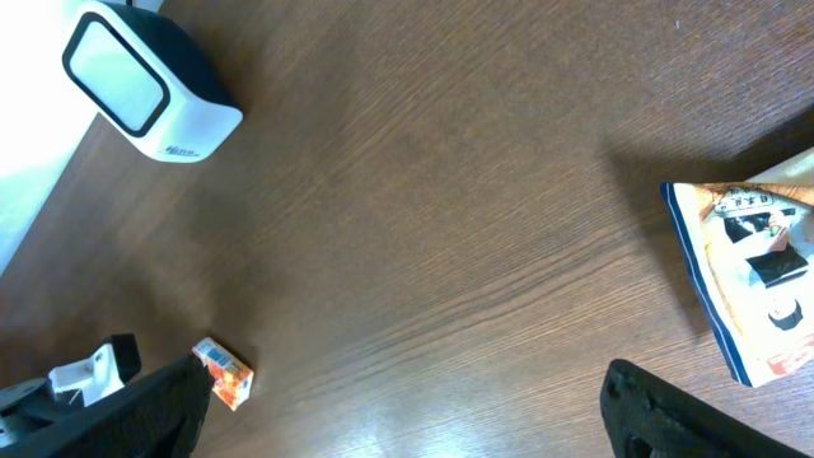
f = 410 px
The gap between the jaw tips and the small orange tissue pack is about 43.5 cm.
Projected onto the approach axis, the distance from the fingertips to the snack bag at <742, 222> comes to 12.4 cm.
The left/right displacement of the snack bag at <742, 222> relative to the tool tip is 17.6 cm to the right.
